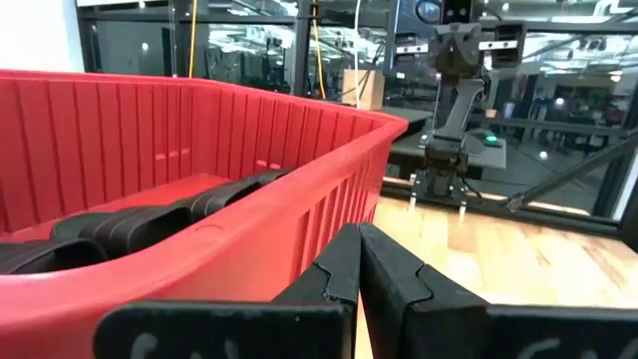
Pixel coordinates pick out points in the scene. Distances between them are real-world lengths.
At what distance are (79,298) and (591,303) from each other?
1.939 feet

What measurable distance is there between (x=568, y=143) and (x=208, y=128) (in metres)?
3.865

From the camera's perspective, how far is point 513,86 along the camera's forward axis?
3.334m

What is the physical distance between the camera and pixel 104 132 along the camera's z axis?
49.4 centimetres

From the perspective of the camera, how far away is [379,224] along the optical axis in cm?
64.2

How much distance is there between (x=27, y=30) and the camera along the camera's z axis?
12.132 ft

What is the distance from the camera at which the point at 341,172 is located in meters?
0.223

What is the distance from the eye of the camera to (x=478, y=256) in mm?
551

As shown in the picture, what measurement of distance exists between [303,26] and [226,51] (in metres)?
3.372

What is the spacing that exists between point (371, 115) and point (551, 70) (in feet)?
11.515

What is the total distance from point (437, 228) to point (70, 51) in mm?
5371

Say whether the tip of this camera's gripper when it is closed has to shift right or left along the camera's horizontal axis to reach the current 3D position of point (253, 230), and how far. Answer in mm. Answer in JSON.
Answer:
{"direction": "left", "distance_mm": 37}

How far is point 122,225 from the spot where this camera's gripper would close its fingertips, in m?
0.324

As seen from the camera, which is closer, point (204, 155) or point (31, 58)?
point (204, 155)

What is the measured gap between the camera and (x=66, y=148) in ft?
1.465

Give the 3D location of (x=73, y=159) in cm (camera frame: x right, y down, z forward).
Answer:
(-35.7, -3.4, 45.9)

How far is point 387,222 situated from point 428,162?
18.6cm

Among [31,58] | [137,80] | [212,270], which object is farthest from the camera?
[31,58]

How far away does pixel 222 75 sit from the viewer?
430.8 centimetres

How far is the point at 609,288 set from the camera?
49.1cm

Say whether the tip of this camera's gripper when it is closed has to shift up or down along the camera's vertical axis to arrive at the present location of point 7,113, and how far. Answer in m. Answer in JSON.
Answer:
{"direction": "up", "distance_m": 0.101}

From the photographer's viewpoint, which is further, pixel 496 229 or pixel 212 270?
pixel 496 229

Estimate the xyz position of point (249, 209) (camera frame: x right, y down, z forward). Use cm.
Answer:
(-3.0, 1.1, 13.3)

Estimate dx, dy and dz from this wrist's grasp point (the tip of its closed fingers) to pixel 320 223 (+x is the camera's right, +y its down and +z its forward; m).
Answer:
(-0.011, 0.011, 0.126)

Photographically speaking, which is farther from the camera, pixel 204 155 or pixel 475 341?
pixel 204 155

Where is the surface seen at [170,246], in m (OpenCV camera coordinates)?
(-0.048, 0.020, 0.101)

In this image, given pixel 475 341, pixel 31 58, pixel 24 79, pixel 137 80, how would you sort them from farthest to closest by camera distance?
pixel 31 58 → pixel 137 80 → pixel 24 79 → pixel 475 341
